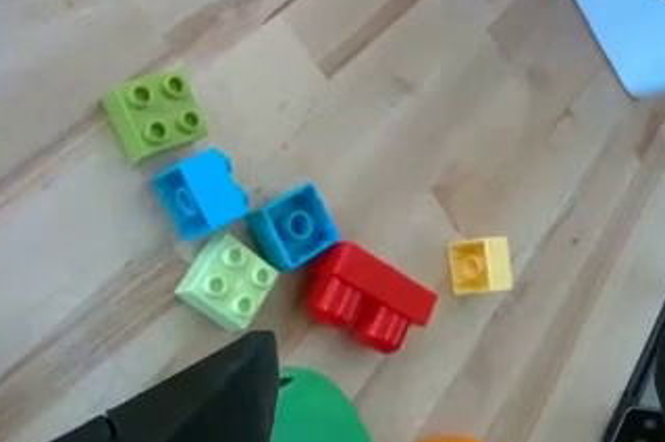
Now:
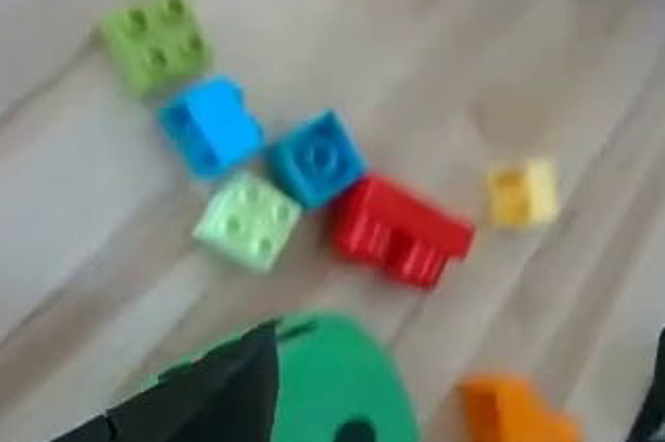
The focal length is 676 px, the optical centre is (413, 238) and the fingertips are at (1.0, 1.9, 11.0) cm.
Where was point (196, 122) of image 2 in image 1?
[188, 189]
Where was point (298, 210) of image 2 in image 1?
[275, 273]
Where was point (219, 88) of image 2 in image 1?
[210, 159]
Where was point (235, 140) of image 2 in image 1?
[223, 206]
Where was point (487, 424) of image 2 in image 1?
out of view
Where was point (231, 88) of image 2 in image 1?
[222, 159]
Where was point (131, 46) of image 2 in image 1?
[133, 118]
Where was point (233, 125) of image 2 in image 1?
[222, 193]
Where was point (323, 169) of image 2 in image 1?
[300, 236]
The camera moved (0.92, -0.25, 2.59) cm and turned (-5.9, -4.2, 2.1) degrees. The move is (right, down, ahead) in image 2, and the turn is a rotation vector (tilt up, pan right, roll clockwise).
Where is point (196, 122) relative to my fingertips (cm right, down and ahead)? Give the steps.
Match in image 1: (188, 189)
Lens distortion: small
Without the rotation = (188, 189) rotated by (5.9, 4.2, -2.1) degrees = (237, 127)
Disparity in x = 237 − 196 = 41 px
Pixels from centre = 237 − 413 = -176 px
Depth = (focal length × move right − pixels from centre × move ahead) ÷ disparity = (676 × 0.92 − (-176) × 2.59) ÷ 41 = (621.92 − (-455.84)) ÷ 41 = 1077.76 ÷ 41 = 26.3 cm
Right of the camera = (x − centre x) × depth ÷ focal length = (196 − 413) × 26.3 ÷ 676 = -8.4 cm
Down from the camera = (y − centre y) × depth ÷ focal length = (122 − 238) × 26.3 ÷ 676 = -4.5 cm
Offset = (right, down, depth) − fingertips = (-8.4, -4.5, 26.3) − (1.0, 1.9, 11.0) = (-9.4, -6.4, 15.3) cm
Would closing now pinch that exact spot? no
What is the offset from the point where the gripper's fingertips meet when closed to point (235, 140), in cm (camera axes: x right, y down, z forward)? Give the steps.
Match in image 1: (223, 206)
Lens distortion: small
Without the rotation = (223, 206) rotated by (5.9, 4.2, -2.1) degrees = (272, 143)
Disparity in x = 272 − 235 = 37 px
Pixels from centre = 272 − 413 = -141 px
Depth = (focal length × move right − pixels from centre × move ahead) ÷ disparity = (676 × 0.92 − (-141) × 2.59) ÷ 37 = (621.92 − (-365.19)) ÷ 37 = 987.11 ÷ 37 = 26.7 cm
Right of the camera = (x − centre x) × depth ÷ focal length = (235 − 413) × 26.7 ÷ 676 = -7.0 cm
Down from the camera = (y − centre y) × depth ÷ focal length = (140 − 238) × 26.7 ÷ 676 = -3.9 cm
Offset = (right, down, depth) − fingertips = (-7.0, -3.9, 26.7) − (1.0, 1.9, 11.0) = (-8.0, -5.8, 15.7) cm
Would closing now pinch that exact spot? no
